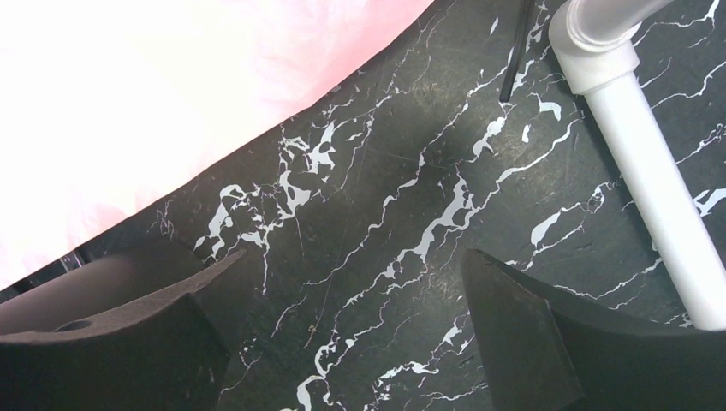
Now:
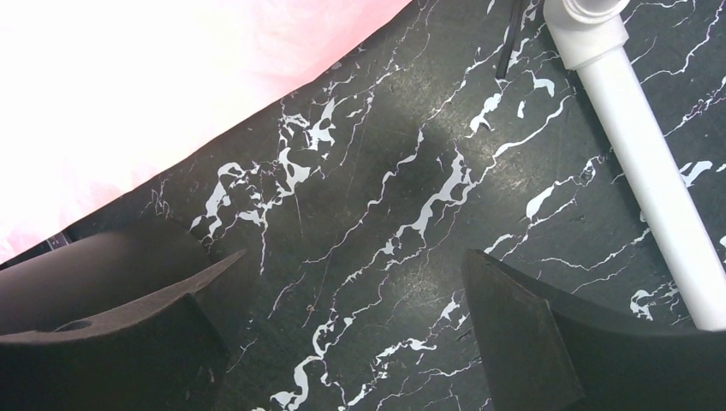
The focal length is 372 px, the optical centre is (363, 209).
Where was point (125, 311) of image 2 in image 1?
on the gripper
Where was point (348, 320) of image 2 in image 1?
[349, 342]
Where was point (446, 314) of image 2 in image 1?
[448, 339]
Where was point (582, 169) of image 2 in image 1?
[590, 195]
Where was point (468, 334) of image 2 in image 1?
[471, 359]
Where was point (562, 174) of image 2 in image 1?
[569, 200]
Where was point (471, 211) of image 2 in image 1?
[473, 237]
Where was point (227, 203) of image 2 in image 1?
[229, 224]
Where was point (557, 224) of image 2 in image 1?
[564, 252]
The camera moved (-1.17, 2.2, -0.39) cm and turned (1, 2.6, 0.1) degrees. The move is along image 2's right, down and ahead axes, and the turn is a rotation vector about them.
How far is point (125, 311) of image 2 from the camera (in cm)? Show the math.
Match in image 1: it moves with the camera, so can't triangulate
Estimated depth ≈ 8.3 cm
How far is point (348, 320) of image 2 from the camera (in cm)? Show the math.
Match in image 1: (349, 342)
Lens distortion: small
Without the rotation = (349, 342) rotated by (-1, -2.6, -0.1) degrees = (332, 350)
Disparity in y = 350 - 320 = 30 px
Pixels from centre = 350 - 209 = 141 px
Depth = (focal length · move down - pixels from centre · move ahead) / disparity = (372 · 2.2 - 141 · (-0.39)) / 30 = (818.4 - (-54.99)) / 30 = 873.39 / 30 = 29.1 cm
